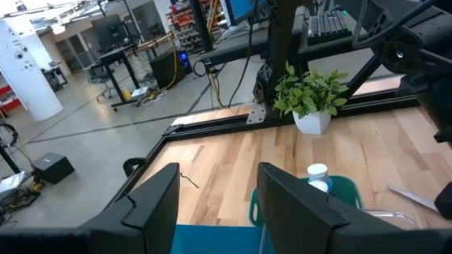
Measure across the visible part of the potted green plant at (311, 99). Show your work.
True size: about 13.7 cm
Edges: (277, 94), (341, 105)
Size in pixels = sqrt((341 - 277)^2 + (105 - 94)^2) = 65 px
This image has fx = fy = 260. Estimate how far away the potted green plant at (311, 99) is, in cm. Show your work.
Depth = focal length * true size / size in pixels = 260 * 13.7 / 65 = 54.8 cm
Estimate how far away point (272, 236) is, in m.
0.091
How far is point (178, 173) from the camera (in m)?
0.096
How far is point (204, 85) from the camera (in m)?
4.486
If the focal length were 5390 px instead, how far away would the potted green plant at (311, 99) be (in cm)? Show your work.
Depth = focal length * true size / size in pixels = 5390 * 13.7 / 65 = 1136.0 cm
